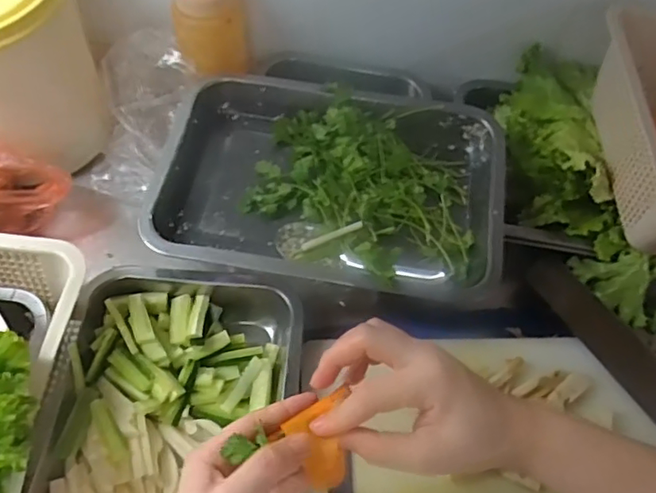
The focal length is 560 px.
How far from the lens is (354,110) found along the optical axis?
21.00 inches

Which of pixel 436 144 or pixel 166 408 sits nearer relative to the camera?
pixel 166 408

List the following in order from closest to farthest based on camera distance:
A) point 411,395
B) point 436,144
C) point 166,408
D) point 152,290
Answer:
1. point 411,395
2. point 166,408
3. point 152,290
4. point 436,144

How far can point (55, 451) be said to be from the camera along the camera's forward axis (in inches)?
16.64

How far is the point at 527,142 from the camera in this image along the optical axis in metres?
0.561

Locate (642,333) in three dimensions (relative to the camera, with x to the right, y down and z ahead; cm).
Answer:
(30.1, 8.3, 53.1)

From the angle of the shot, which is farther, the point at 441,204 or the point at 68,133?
the point at 68,133

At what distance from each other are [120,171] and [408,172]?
11.63 inches

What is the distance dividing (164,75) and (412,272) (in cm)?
31.5

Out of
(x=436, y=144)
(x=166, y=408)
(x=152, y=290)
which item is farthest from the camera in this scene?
(x=436, y=144)

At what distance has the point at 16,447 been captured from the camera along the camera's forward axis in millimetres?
331

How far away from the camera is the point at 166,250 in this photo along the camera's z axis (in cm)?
45.7

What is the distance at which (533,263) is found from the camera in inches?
21.19

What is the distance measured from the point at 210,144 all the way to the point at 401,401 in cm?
35.4

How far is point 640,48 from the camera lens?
1.818ft

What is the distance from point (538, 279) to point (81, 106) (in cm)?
49.3

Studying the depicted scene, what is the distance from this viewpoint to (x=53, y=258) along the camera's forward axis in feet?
1.478

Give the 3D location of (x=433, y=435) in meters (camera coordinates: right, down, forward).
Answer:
(0.059, 0.106, 0.313)

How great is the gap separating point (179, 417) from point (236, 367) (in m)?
0.060

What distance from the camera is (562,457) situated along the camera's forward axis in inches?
12.10

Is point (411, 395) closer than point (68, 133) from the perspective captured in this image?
Yes

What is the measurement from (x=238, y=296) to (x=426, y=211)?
194 mm

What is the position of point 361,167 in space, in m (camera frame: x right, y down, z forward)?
(0.032, -0.075, 0.524)
